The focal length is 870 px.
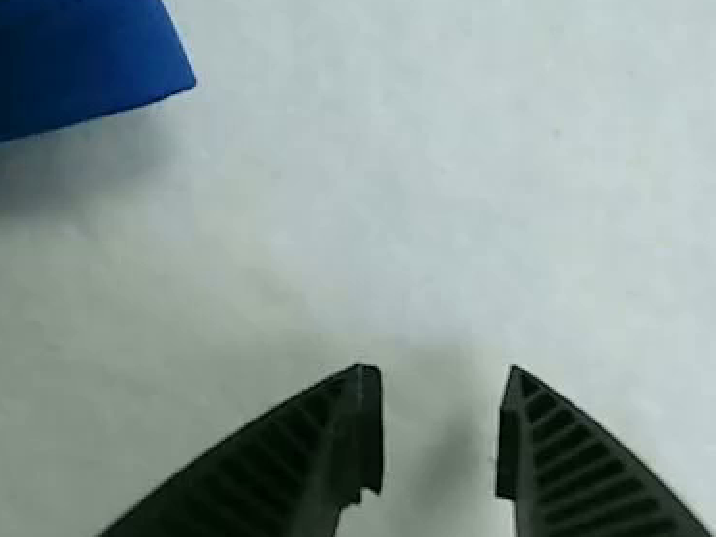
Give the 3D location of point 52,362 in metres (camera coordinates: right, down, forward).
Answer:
(-0.054, 0.017, 0.158)

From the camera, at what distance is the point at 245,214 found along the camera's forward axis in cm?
15.7

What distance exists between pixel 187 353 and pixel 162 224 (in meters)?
0.023

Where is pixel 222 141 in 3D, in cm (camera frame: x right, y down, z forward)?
(-2.4, -2.3, 15.8)

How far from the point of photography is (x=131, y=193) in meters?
0.159

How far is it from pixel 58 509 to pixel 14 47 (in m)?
0.080

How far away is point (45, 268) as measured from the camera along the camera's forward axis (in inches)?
6.27

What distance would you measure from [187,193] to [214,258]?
0.013 m

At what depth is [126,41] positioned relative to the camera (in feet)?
0.487

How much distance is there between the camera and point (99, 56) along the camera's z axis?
149 mm

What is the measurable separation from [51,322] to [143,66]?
0.048 metres

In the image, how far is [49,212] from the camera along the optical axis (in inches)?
6.28

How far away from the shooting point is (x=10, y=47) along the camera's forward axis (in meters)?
0.148

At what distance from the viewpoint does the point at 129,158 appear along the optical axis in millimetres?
159

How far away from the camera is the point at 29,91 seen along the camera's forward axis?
0.151 m

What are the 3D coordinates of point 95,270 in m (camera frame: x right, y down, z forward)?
(-0.047, 0.000, 0.159)
